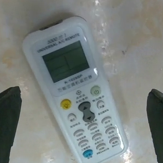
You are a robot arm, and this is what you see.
Q: Ignore everything else; how wide is the white remote control near (75, 89)?
A: 0.049 metres
Q: what depth is the white remote control near (75, 89) at
A: 0.184 metres
